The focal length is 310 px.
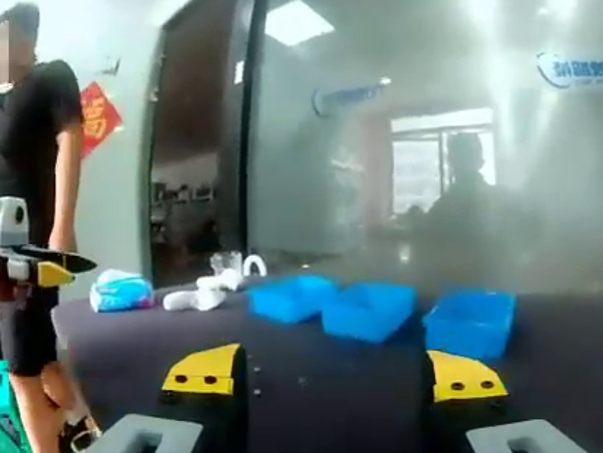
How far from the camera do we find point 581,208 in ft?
1.509

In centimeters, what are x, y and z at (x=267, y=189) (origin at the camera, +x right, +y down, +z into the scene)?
(-11.3, -12.3, 102.7)

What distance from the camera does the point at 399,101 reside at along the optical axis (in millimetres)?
718

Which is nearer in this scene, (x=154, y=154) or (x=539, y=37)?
(x=539, y=37)

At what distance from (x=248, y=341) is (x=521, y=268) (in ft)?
1.918

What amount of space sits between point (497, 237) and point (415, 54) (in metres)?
0.506

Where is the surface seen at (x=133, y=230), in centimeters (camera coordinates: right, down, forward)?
(-100.6, 3.5, 165.6)

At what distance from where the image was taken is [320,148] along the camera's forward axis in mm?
883

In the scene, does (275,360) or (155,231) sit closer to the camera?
(275,360)

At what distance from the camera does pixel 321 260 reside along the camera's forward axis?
0.905m

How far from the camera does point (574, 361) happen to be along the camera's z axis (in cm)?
24.9

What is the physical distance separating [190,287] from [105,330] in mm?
353

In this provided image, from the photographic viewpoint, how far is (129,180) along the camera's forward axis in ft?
5.309

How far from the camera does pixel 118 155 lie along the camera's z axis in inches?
61.29

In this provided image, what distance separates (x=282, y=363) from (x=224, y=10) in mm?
1577

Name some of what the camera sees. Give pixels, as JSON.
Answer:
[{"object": "person", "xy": [24, 183]}, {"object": "bins", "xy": [292, 295]}]

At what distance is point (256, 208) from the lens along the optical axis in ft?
3.500
